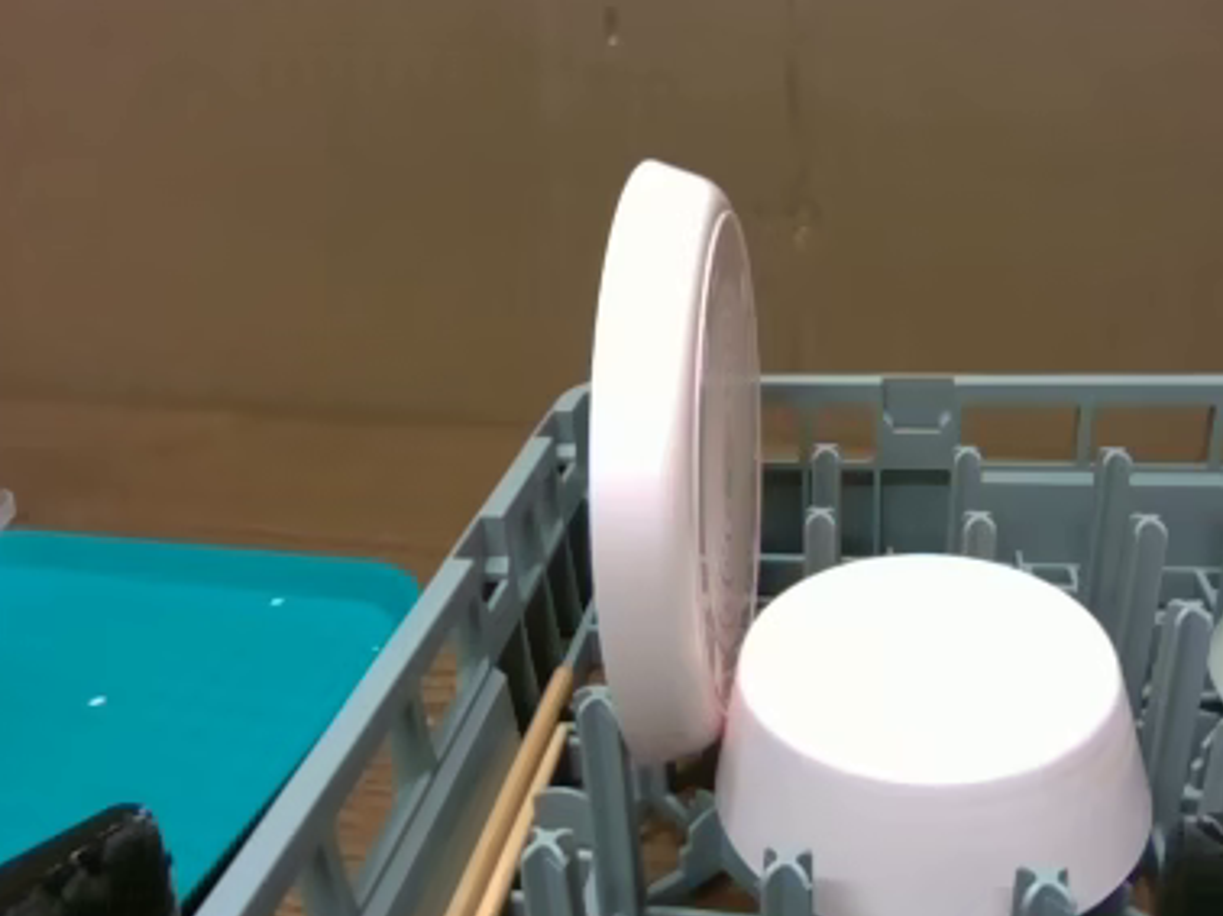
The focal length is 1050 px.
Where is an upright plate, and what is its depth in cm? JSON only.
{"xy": [677, 458], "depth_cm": 25.1}
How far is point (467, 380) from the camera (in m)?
0.696
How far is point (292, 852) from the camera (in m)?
0.223
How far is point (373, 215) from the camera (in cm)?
66.8
